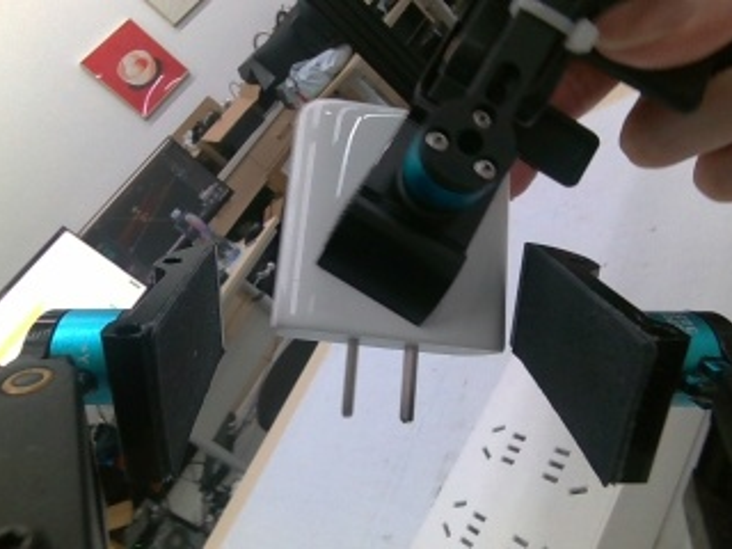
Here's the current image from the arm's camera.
Check if point (x=694, y=126) is closer to camera than the white power strip at (x=538, y=481). True or false?
true
Quick one: depth of point (x=561, y=433)?
It's 23.2 cm away.
please estimate depth for point (x=673, y=129)
Looks like 12.4 cm.
distance from camera to point (x=140, y=90)?
About 314.1 cm.
Please estimate how far point (x=673, y=129) lies from the white power strip at (x=538, y=481).
It's about 16.1 cm.
Using depth, how far is point (x=586, y=250) from point (x=694, y=126)?
approx 23.7 cm
Tell me the distance from the camera to point (x=586, y=250).
I'd estimate 34.6 cm.
